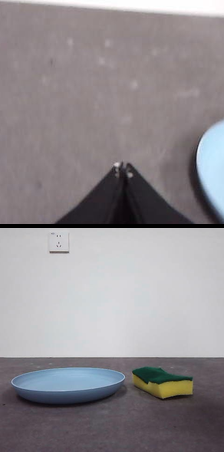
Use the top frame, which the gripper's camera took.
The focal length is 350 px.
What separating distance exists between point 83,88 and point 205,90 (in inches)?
6.93

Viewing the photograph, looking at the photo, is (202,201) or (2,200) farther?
(202,201)

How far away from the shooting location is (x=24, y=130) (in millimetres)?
376

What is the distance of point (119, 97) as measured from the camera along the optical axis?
0.454 metres

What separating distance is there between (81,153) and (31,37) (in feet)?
0.999

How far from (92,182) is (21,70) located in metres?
0.231

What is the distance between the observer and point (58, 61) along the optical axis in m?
0.522

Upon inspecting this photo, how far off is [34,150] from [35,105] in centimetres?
8.3

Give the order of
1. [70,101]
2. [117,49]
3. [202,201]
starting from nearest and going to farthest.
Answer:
[202,201], [70,101], [117,49]

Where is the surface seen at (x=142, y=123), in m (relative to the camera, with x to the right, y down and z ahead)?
(0.036, 0.014, 0.409)

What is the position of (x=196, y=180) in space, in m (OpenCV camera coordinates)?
(0.082, 0.067, 0.339)

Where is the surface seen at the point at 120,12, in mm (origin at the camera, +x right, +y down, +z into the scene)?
(17, -214, 745)

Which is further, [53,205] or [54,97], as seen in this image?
[54,97]

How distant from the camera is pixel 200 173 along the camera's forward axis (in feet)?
1.047

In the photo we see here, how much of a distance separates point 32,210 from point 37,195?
1.7 centimetres

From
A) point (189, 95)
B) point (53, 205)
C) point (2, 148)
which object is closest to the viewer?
point (53, 205)

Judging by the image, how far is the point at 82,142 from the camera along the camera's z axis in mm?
370

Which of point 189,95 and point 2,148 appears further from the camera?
point 189,95

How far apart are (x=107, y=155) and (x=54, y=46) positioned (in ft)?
0.896

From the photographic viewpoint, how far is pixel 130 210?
0.101 metres

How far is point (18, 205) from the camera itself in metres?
0.293

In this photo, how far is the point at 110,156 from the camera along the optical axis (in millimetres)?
355

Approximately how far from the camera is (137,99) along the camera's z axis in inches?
17.93
